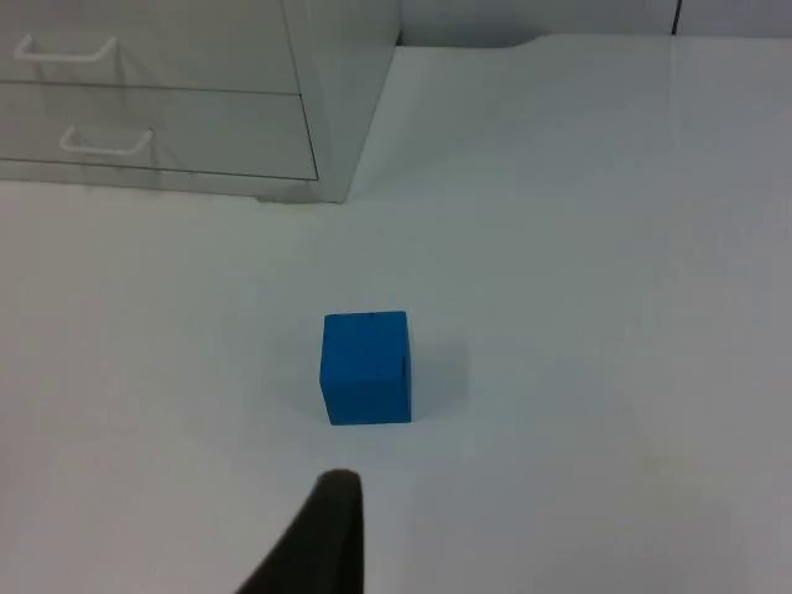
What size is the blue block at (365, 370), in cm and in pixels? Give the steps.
True size ≈ 6.6 cm
Endpoints: (363, 312), (367, 423)
Size in the image = sqrt((367 - 363)^2 + (423 - 312)^2) = 111 px
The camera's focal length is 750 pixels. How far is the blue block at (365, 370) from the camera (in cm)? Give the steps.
Distance from the camera = focal length * true size / size in the image = 750 * 6.6 / 111 = 44.6 cm
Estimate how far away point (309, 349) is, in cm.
48.9
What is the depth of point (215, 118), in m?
0.542
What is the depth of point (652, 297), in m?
0.496
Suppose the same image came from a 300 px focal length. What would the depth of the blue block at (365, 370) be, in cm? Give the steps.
Distance from the camera = focal length * true size / size in the image = 300 * 6.6 / 111 = 17.8 cm
